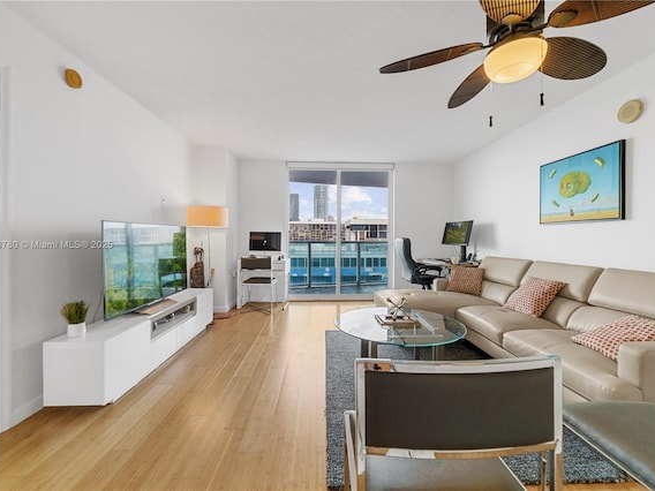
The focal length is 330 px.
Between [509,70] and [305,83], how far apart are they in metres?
1.77

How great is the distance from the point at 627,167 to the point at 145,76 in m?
4.03

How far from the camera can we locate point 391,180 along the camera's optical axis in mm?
6096

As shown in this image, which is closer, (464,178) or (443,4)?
(443,4)

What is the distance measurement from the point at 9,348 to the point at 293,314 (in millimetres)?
3323

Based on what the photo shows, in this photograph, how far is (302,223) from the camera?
6086 millimetres

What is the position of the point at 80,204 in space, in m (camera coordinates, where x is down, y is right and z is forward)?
(-0.32, -1.92, 2.60)

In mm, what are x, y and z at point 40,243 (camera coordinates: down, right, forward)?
(-12, -1916, 2244)

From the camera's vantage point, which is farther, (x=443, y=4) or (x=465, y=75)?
(x=465, y=75)

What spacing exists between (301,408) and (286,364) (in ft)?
2.60

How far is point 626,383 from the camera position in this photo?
166 centimetres

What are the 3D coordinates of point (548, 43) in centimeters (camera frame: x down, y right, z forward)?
(-99, 109, 159)

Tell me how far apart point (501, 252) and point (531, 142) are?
1.46 meters

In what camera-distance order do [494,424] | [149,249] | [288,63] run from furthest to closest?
1. [149,249]
2. [288,63]
3. [494,424]

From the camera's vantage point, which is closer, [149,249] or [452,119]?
[149,249]

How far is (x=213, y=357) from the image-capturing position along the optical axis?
3.18 m

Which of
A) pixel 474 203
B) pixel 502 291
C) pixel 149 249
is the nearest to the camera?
pixel 149 249

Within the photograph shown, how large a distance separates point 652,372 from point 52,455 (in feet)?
10.3

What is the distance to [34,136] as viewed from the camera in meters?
2.17

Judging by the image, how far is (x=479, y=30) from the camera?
83.5 inches

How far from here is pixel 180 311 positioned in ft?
11.7

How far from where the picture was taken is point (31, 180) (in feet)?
7.08

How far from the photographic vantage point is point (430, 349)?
3290 mm
